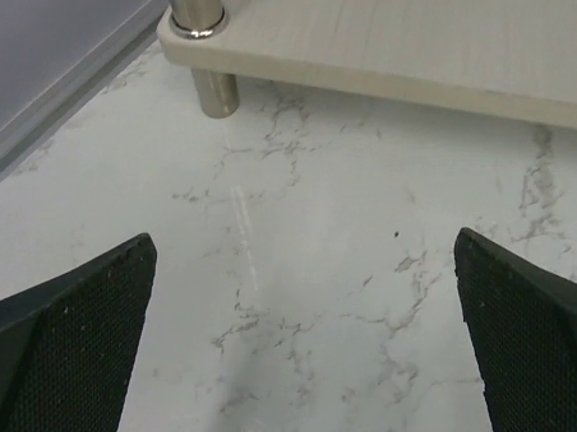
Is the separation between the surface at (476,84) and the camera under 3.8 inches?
No.
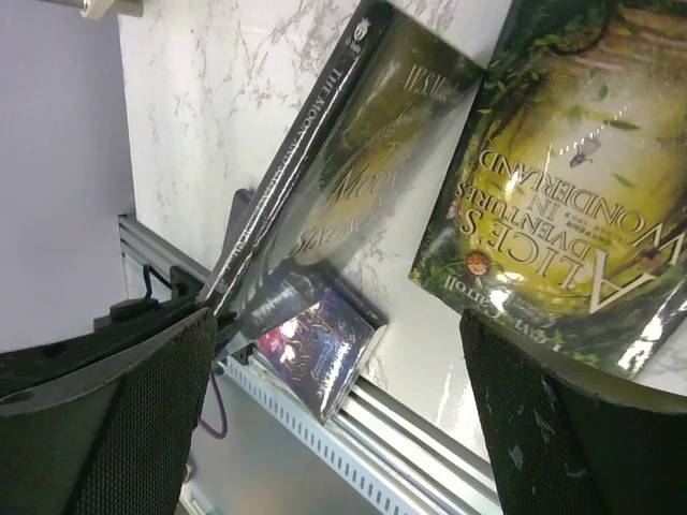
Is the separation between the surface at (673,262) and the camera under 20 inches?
Yes.
